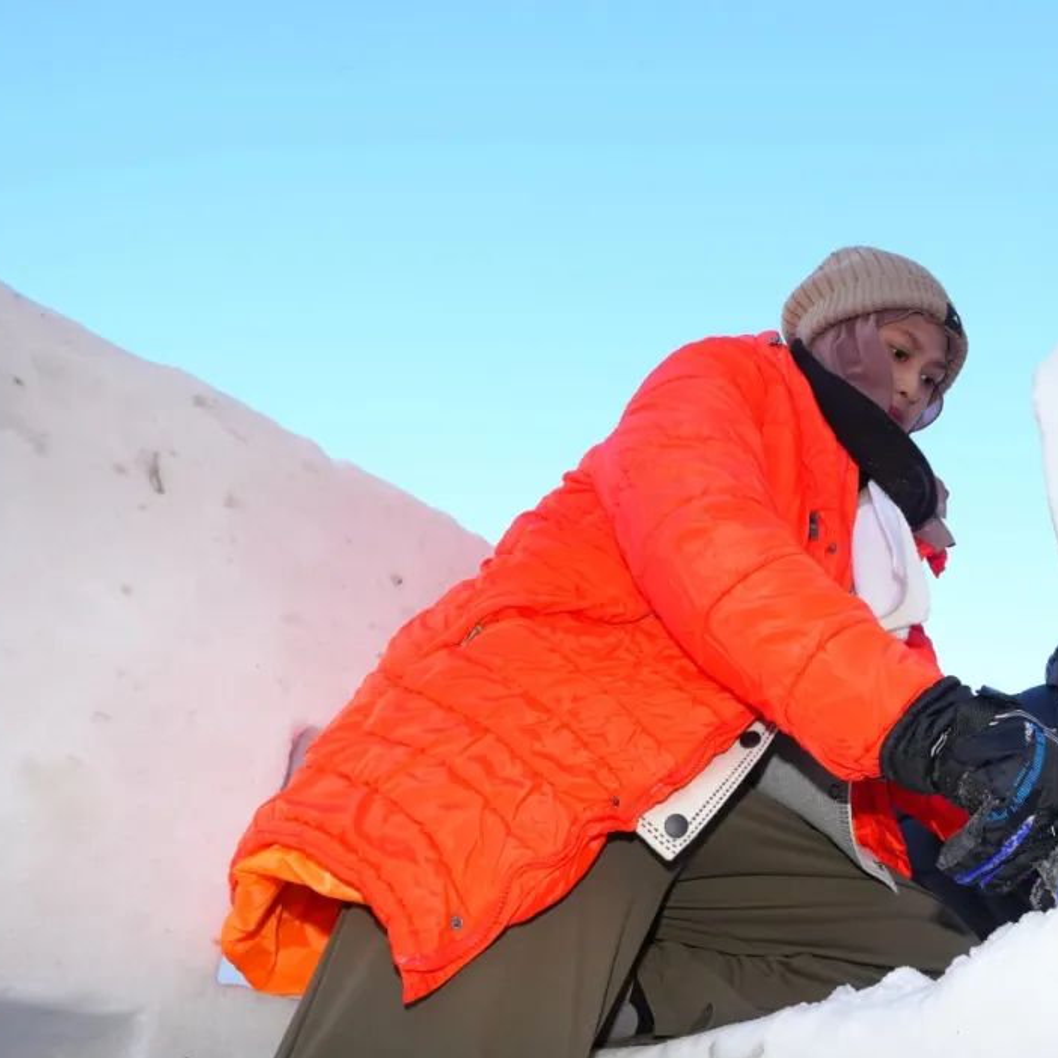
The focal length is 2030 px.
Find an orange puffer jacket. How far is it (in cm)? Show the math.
Position in the image: (588, 678)
Edges: (241, 971), (852, 464)
Size in the image = √((852 − 241)² + (971 − 464)²) = 794 px
Physical size ≈ 85.6 cm
Distance from the camera = focal length × physical size / size in the image = 2030 × 85.6 / 794 = 218.9 cm
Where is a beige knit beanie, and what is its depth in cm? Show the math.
Position in the image: (871, 294)
Edges: (796, 287), (957, 311)
Size in the image = √((957 − 796)² + (311 − 287)²) = 163 px
Physical size ≈ 23.1 cm
Distance from the camera = focal length × physical size / size in the image = 2030 × 23.1 / 163 = 287.7 cm
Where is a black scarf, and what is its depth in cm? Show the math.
Position in the image: (873, 439)
Edges: (791, 344), (935, 516)
Size in the image = √((935 − 791)² + (516 − 344)²) = 224 px
Physical size ≈ 28.6 cm
Distance from the camera = focal length × physical size / size in the image = 2030 × 28.6 / 224 = 259.2 cm
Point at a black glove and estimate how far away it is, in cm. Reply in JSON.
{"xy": [996, 791], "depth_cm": 196.8}
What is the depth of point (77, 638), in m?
2.56
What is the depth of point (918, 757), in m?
1.99
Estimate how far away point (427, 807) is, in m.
2.11
